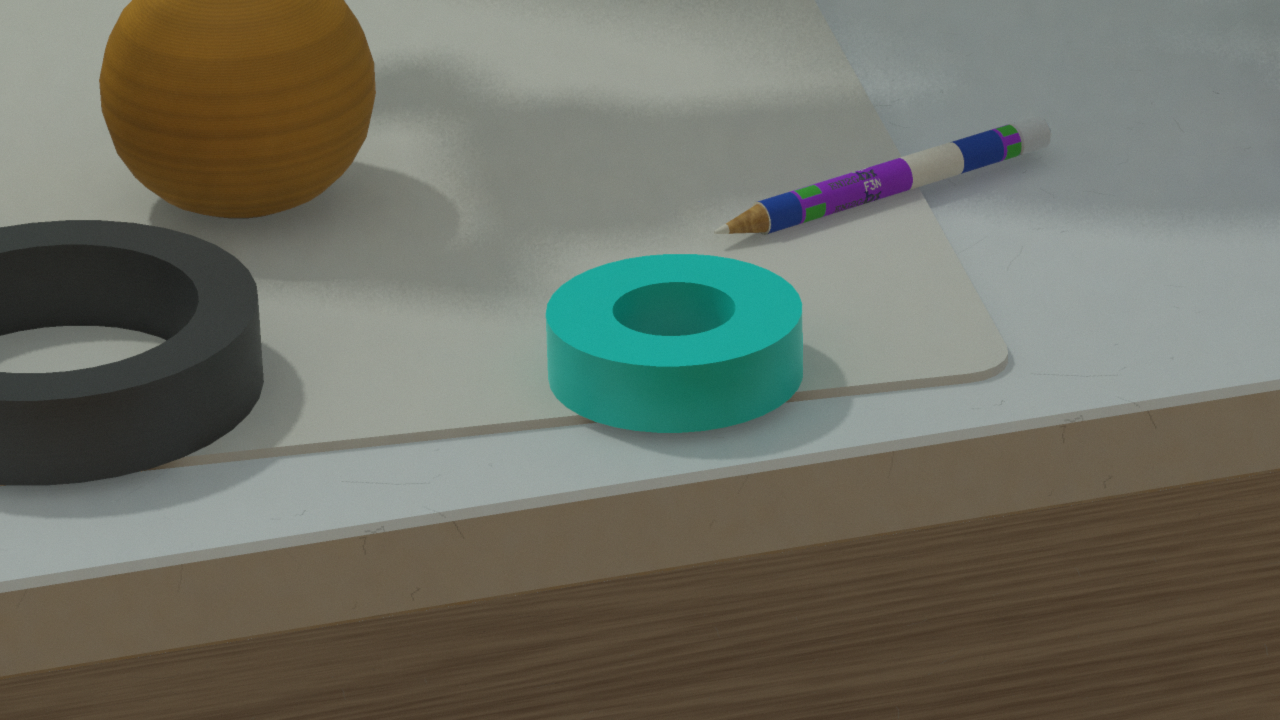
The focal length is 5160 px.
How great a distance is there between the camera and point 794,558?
2.508 meters

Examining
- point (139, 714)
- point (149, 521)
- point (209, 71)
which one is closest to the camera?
point (149, 521)

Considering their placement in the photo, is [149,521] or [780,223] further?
[780,223]

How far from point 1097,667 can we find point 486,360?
1090mm

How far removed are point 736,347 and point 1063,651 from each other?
44.36 inches

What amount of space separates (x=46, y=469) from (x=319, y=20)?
6.93 inches

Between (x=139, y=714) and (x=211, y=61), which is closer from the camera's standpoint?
(x=211, y=61)

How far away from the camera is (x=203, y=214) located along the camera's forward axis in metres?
1.426

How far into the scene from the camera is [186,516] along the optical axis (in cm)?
128.9

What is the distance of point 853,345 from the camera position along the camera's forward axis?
4.456 ft

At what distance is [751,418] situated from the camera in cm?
132.1

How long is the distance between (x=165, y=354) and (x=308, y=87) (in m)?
0.121

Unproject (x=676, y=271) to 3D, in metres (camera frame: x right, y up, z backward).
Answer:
(0.010, 0.023, -1.357)

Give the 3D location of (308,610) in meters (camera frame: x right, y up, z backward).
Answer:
(-0.083, -0.062, -1.286)

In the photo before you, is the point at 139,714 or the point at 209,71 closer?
the point at 209,71

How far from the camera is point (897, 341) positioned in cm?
136.0

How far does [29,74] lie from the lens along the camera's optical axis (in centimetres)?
153.4

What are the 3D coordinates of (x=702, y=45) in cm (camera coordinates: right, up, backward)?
(1.9, 9.4, -154.0)

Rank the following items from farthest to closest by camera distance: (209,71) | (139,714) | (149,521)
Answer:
(139,714) → (209,71) → (149,521)

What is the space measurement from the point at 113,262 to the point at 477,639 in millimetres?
1088

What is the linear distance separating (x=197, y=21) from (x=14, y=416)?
157 mm

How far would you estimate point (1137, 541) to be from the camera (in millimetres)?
2514

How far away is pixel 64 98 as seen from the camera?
1518 mm
